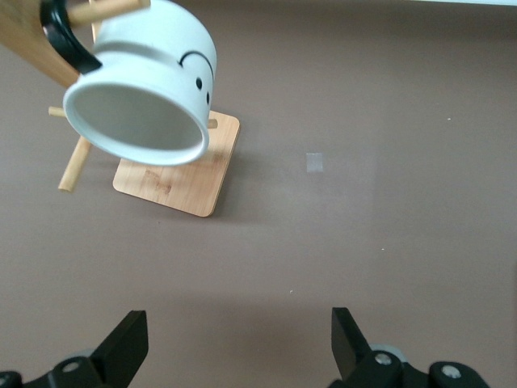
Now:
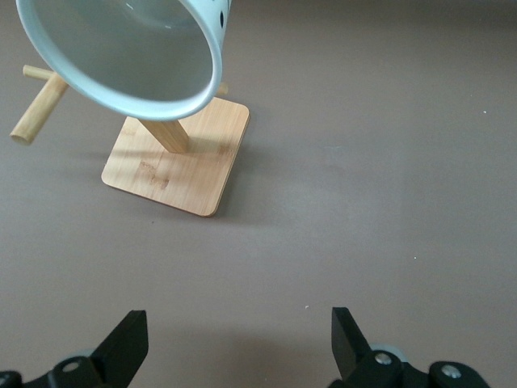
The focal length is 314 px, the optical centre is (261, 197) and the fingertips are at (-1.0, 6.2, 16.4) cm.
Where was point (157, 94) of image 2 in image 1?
[161, 143]
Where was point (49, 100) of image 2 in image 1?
[82, 157]
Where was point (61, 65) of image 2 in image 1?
[89, 133]
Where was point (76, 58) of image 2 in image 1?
[100, 126]
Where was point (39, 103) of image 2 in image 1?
[76, 161]
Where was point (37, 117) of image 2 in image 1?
[75, 173]
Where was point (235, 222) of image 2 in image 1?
[229, 221]
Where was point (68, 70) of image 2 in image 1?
[94, 136]
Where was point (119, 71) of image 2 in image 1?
[131, 129]
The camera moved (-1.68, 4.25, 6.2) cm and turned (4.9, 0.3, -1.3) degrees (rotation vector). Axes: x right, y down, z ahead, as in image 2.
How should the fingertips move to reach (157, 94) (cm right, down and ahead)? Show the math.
In image 1: (161, 143)
Lens distortion: small
Corrected for the turn = (161, 143) rotated by (-4.9, -0.3, 1.3) degrees = (161, 168)
Shift in y = 168 − 94 = 74 px
Pixels from centre = 168 − 197 = -29 px
Depth = (focal length × move down − pixels from centre × move ahead) / shift = (314 × 4.25 − (-29) × 6.2) / 74 = (1334.5 − (-179.8)) / 74 = 1514.3 / 74 = 20.5 cm
Right of the camera = (x − centre x) × depth / focal length = (157 − 261) × 20.5 / 314 = -6.8 cm
Down from the camera = (y − centre y) × depth / focal length = (94 − 197) × 20.5 / 314 = -6.7 cm
From the fingertips = (right, down, depth) − fingertips = (-6.8, -6.7, 20.5) − (-1.0, 6.2, 16.4) = (-5.8, -12.9, 4.1) cm
Is that point where the fingertips would close? no
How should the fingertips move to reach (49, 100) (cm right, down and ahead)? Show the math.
In image 1: (82, 157)
Lens distortion: small
Corrected for the turn = (82, 157) rotated by (-4.9, -0.3, 1.3) degrees = (82, 180)
Shift in y = 180 − 100 = 80 px
Pixels from centre = 180 − 197 = -17 px
Depth = (focal length × move down − pixels from centre × move ahead) / shift = (314 × 4.25 − (-17) × 6.2) / 80 = (1334.5 − (-105.4)) / 80 = 1439.9 / 80 = 18.0 cm
Right of the camera ≈ -12.3 cm
Down from the camera ≈ -5.6 cm
From the fingertips = (right, down, depth) − fingertips = (-12.3, -5.6, 18.0) − (-1.0, 6.2, 16.4) = (-11.3, -11.8, 1.6) cm
Is that point where the fingertips would close? no
